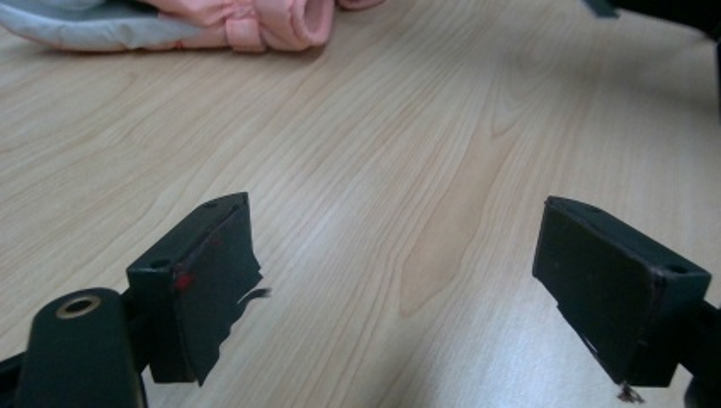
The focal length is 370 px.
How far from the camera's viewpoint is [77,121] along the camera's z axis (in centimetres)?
21.0

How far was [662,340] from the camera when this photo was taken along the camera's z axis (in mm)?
68

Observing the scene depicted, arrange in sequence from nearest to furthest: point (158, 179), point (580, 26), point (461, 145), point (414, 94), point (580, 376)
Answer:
point (580, 376), point (158, 179), point (461, 145), point (414, 94), point (580, 26)

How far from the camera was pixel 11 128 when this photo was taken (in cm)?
20.4

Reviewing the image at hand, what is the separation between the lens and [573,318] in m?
0.087

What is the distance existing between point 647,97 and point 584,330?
0.821ft

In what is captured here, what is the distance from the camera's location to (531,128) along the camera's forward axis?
228 mm

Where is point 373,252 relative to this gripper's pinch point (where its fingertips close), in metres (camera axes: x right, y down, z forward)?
(-0.004, 0.014, 0.054)

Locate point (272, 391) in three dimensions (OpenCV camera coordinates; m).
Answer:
(-0.031, 0.066, 0.130)

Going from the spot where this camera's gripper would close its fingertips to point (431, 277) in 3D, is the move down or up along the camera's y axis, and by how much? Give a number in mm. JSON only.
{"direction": "down", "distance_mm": 25}

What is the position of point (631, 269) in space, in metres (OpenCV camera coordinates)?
(0.052, 0.012, 0.070)

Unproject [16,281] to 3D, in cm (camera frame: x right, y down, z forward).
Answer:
(-14.1, 3.1, 15.0)

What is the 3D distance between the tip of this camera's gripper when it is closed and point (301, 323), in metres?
0.061

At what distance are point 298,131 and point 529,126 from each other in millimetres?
142

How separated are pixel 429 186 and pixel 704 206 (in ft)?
0.486

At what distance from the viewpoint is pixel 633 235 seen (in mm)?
77

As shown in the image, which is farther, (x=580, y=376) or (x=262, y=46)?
(x=262, y=46)

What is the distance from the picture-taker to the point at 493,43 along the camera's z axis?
290mm

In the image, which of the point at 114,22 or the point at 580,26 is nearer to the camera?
the point at 114,22

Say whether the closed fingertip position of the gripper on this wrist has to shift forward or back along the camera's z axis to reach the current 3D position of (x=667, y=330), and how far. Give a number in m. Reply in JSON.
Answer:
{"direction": "back", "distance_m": 0.047}

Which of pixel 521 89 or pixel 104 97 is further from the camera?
pixel 521 89

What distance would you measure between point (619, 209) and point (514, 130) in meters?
0.072

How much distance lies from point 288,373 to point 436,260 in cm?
7.8

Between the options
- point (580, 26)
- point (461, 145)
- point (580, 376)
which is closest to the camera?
point (580, 376)

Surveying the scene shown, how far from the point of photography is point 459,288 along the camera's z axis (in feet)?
0.522

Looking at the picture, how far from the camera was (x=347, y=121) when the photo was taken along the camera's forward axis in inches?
8.78

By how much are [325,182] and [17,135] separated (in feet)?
0.567
